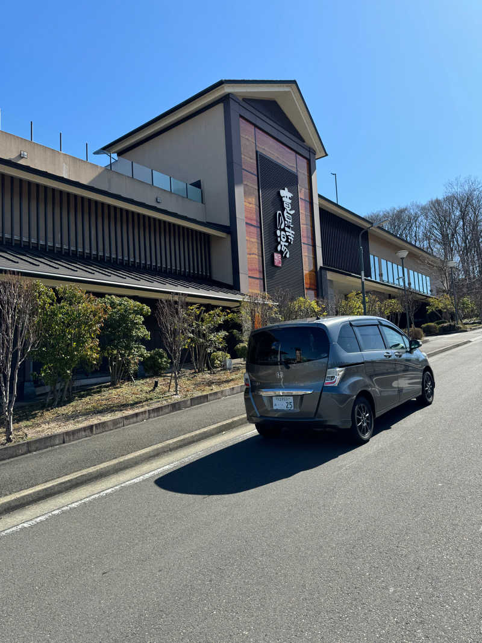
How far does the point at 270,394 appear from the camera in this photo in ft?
20.7

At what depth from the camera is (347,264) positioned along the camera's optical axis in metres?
36.1

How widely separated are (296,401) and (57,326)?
18.6 ft

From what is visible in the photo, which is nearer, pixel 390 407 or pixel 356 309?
pixel 390 407

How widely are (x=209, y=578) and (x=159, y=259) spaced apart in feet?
55.7

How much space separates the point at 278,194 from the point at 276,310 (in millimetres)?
10073

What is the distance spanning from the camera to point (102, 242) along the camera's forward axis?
16.8 m

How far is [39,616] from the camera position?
275 centimetres

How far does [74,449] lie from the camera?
271 inches

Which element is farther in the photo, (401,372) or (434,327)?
(434,327)

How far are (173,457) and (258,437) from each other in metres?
1.40

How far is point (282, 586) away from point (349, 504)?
1410mm

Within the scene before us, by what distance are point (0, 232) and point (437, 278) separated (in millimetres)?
45981

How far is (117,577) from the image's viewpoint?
10.3 ft

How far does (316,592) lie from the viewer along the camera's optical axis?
2732mm

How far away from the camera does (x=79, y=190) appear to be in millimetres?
15055

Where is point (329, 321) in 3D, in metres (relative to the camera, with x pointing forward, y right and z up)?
(6.48, 1.28, 0.00)

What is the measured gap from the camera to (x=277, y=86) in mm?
24812

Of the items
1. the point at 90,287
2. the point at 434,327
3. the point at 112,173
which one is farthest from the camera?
the point at 434,327

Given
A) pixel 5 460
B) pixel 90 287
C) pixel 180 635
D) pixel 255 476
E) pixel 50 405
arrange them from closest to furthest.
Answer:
pixel 180 635 < pixel 255 476 < pixel 5 460 < pixel 50 405 < pixel 90 287

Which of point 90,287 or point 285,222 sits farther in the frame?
point 285,222

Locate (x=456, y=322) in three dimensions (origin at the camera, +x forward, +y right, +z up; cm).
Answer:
(3603, 1738, -10)

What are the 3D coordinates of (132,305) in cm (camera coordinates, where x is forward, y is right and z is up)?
(1162, -282, 41)
